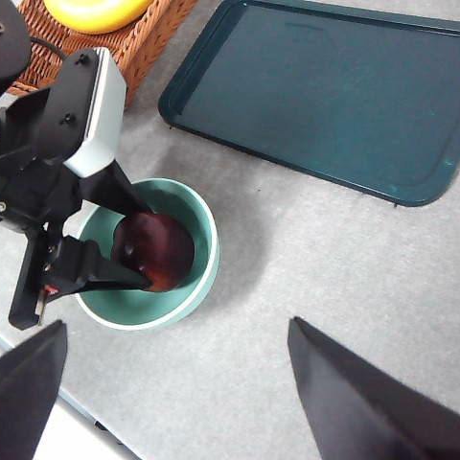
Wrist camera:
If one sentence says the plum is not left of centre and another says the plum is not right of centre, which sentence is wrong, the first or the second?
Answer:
the first
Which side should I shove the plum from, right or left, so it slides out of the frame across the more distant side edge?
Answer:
left
